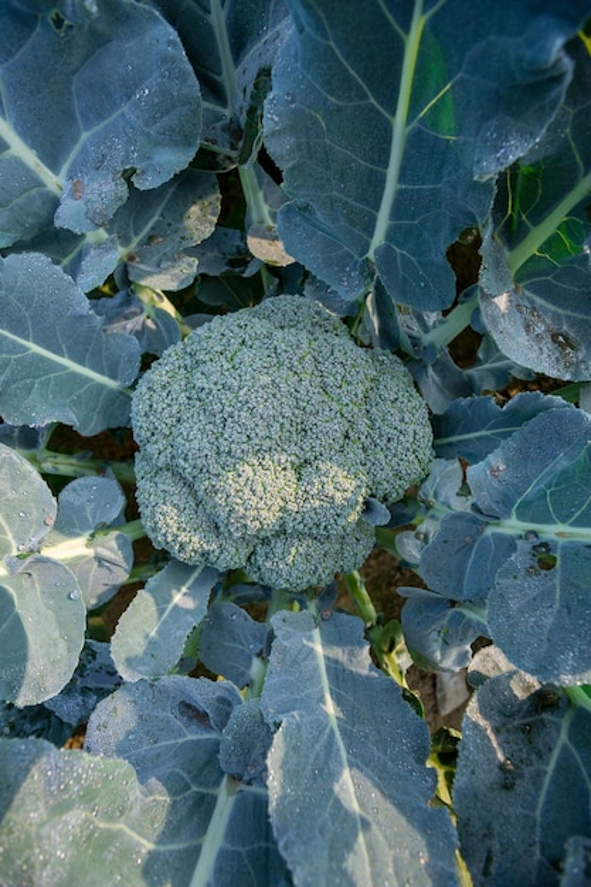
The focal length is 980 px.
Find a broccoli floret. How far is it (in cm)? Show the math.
Location: (274, 442)
Opposite edges: (138, 496), (415, 391)
Size in pixels = √((415 - 138)² + (496 - 391)²) = 296 px
Physical size ≈ 14.3 cm
Depth = focal length × physical size / size in pixels = 980 × 14.3 / 296 = 47.3 cm
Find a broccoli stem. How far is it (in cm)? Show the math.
Location: (78, 465)
Opposite edges: (21, 454), (135, 475)
Size in pixels = √((135 - 21)² + (475 - 454)²) = 116 px
Physical size ≈ 6.1 cm
Depth = focal length × physical size / size in pixels = 980 × 6.1 / 116 = 51.5 cm
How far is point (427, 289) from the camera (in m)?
0.451
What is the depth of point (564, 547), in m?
0.425
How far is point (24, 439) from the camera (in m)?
0.520
